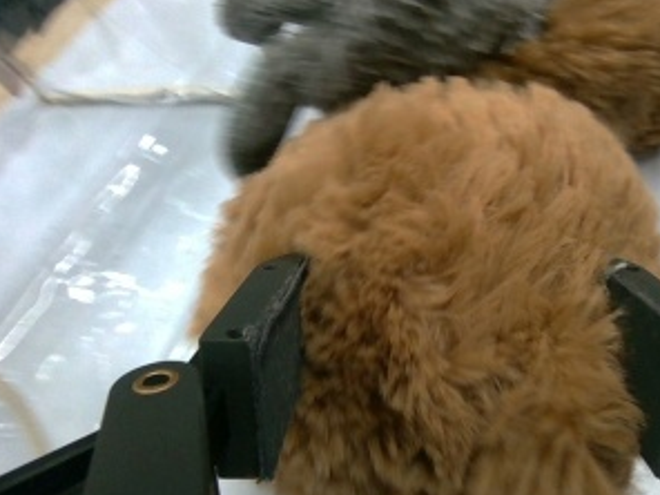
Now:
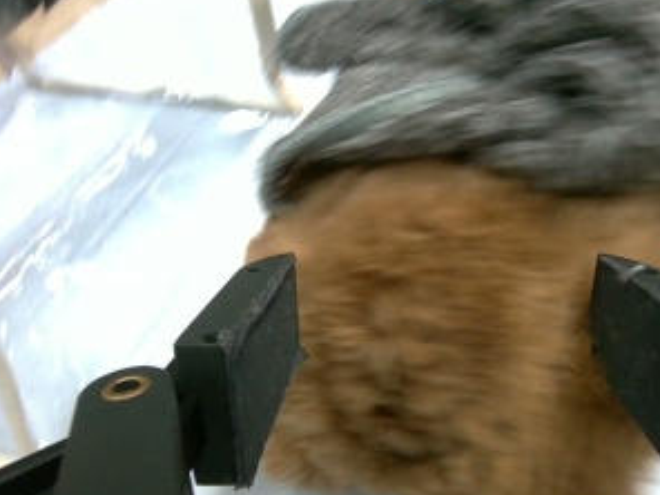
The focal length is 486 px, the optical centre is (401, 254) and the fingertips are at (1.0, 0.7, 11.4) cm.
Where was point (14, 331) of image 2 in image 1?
[42, 353]
